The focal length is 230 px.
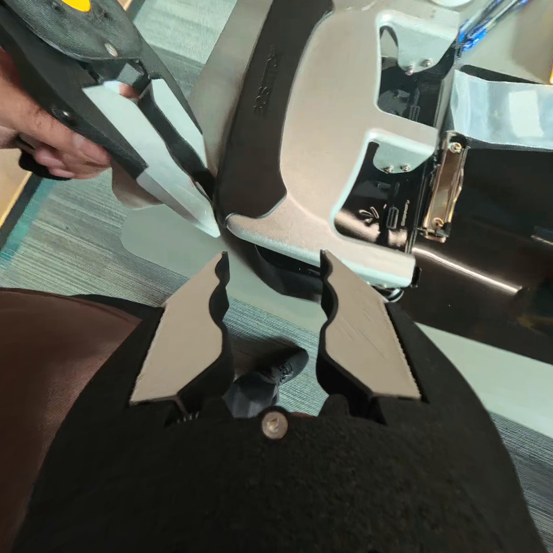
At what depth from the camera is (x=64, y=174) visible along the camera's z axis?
0.173 meters

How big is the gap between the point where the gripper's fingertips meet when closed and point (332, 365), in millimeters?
94

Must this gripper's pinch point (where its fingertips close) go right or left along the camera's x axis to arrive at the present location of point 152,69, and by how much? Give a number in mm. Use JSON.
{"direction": "left", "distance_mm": 81}

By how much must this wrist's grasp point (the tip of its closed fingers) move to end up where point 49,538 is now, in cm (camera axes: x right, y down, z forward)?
(-3.8, 5.9, -11.3)

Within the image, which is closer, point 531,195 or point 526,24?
point 531,195

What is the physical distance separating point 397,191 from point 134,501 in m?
0.260

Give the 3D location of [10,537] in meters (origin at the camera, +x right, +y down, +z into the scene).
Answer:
(-0.116, 0.114, 0.101)

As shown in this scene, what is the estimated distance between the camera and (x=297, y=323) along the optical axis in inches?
9.27

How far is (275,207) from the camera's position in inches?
6.56

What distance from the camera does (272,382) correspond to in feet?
2.602

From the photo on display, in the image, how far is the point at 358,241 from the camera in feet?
0.565

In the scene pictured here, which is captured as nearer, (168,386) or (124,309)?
(168,386)

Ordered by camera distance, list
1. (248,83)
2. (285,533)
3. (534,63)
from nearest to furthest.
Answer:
1. (285,533)
2. (248,83)
3. (534,63)

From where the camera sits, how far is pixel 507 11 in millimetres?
263

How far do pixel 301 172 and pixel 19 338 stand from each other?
23.0 centimetres

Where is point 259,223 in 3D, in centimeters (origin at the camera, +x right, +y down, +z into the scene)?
(-1.2, -3.8, 16.5)

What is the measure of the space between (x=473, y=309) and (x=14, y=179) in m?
1.634

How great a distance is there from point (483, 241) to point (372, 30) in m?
0.219

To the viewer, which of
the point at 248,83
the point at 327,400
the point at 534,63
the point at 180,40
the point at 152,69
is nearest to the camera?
the point at 327,400

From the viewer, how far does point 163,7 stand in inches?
47.72

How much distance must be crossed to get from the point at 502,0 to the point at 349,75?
0.914 feet

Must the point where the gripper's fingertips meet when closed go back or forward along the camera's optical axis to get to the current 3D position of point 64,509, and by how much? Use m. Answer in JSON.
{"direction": "back", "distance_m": 0.110}

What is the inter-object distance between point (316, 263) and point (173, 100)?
0.152 meters

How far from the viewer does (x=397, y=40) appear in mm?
211

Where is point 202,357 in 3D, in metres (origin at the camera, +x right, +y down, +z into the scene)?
(-0.023, 0.025, 0.071)

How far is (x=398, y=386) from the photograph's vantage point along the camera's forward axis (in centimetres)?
6.4

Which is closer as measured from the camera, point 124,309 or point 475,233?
point 475,233
